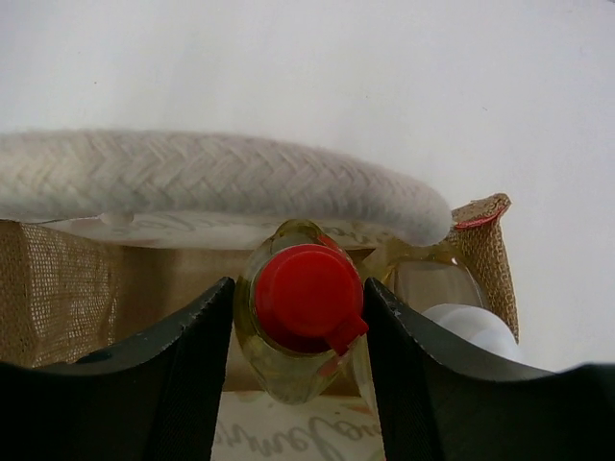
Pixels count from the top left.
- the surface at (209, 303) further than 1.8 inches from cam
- yes
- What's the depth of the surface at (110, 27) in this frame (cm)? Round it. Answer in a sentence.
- The camera sees the surface at (110, 27) at a depth of 32 centimetres.
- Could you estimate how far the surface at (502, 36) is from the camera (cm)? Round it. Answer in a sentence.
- The estimated depth of the surface at (502, 36) from the camera is 34 centimetres.
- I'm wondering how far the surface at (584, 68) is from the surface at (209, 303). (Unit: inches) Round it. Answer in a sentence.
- The estimated distance from the surface at (584, 68) to the surface at (209, 303) is 16 inches.
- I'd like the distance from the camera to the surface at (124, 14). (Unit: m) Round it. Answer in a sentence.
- From the lens, the surface at (124, 14) is about 0.32 metres away.
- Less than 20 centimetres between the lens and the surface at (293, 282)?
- yes
